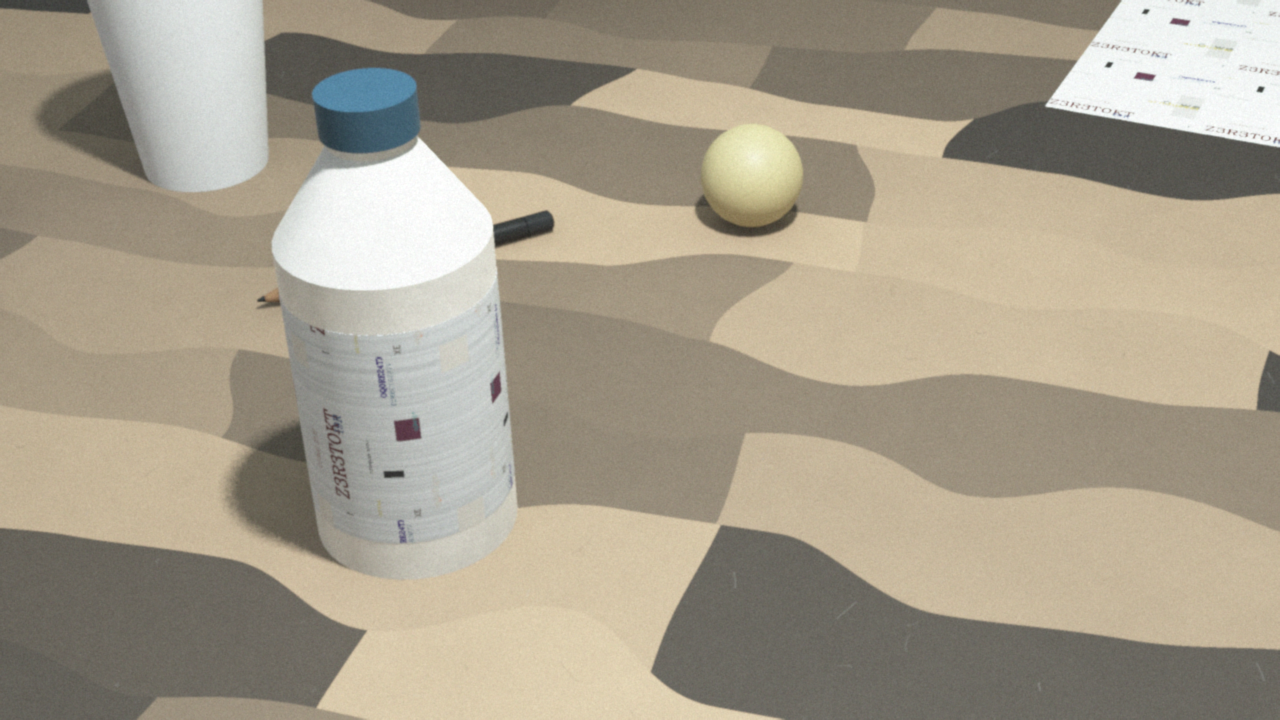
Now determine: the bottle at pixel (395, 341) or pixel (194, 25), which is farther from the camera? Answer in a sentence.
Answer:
Pixel (194, 25) is the more distant one.
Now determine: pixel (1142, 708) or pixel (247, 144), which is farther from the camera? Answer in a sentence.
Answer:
Pixel (247, 144) is the more distant one.
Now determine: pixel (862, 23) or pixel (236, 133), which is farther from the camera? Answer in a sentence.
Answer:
Pixel (862, 23) is the more distant one.
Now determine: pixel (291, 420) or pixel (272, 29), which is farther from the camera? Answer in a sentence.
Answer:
Pixel (272, 29) is the more distant one.
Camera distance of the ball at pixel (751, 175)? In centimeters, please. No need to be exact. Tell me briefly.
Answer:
Maybe 74 cm.
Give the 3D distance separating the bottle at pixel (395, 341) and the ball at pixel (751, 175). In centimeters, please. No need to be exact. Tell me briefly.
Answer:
Approximately 25 cm.
